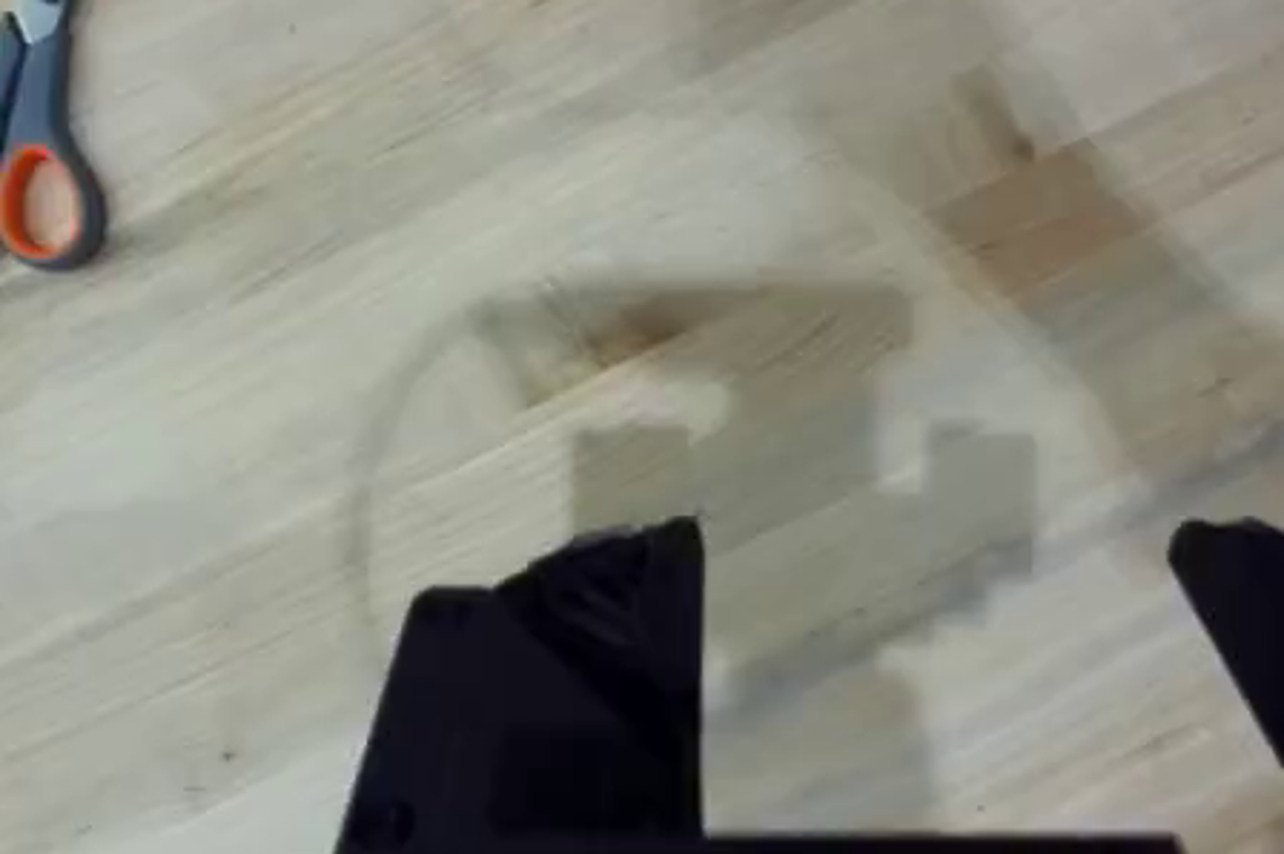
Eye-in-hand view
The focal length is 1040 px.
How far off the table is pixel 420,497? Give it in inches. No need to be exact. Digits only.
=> 0
